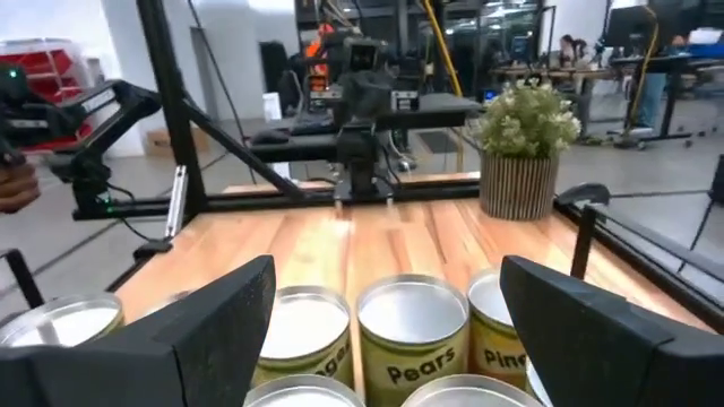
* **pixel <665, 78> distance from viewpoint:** 3.893 m
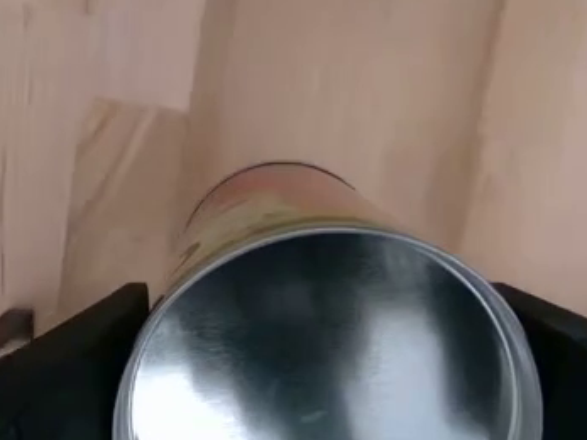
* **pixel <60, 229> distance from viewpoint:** 0.238 m
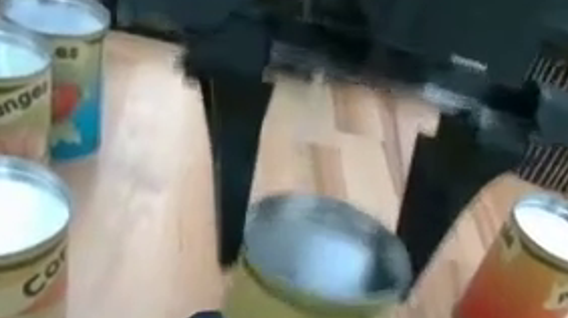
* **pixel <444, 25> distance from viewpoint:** 0.180 m
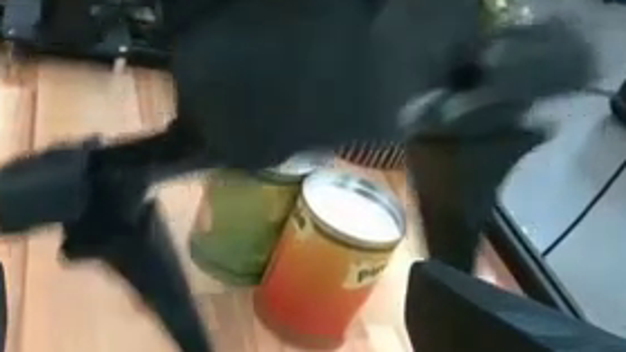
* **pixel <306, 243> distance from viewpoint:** 0.444 m
